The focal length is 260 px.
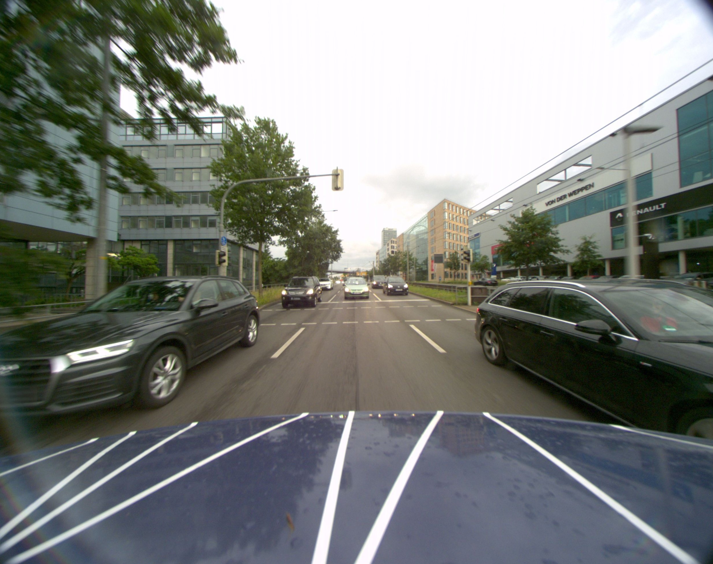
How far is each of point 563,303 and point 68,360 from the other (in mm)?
5694

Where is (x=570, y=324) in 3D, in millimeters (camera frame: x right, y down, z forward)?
(3180, 638, 3961)

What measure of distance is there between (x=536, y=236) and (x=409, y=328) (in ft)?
120

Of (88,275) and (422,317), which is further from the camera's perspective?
(422,317)

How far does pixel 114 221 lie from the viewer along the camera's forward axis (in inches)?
765

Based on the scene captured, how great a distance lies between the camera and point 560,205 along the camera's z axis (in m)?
44.2

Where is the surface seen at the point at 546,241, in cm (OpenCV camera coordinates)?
(2441, -516, 3413)

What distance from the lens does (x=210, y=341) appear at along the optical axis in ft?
14.0

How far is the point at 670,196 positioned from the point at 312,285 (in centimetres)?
4090

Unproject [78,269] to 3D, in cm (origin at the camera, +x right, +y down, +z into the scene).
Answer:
(-497, -22, 459)

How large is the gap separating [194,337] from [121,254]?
123ft

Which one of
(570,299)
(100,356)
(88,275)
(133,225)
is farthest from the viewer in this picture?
(133,225)

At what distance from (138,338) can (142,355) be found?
0.98 feet

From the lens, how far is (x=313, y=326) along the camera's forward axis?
29.2ft

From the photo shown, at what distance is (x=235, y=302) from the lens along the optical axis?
575cm

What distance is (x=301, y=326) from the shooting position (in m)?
9.08

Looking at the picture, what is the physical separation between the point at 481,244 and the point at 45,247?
78.2 meters

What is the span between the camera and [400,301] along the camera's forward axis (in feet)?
55.6

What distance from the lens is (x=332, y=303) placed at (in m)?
16.4

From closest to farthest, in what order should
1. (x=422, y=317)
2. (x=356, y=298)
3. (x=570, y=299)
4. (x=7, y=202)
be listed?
(x=570, y=299) → (x=7, y=202) → (x=422, y=317) → (x=356, y=298)

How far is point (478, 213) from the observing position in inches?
2804

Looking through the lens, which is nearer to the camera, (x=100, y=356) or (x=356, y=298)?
(x=100, y=356)

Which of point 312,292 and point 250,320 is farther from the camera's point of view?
point 312,292
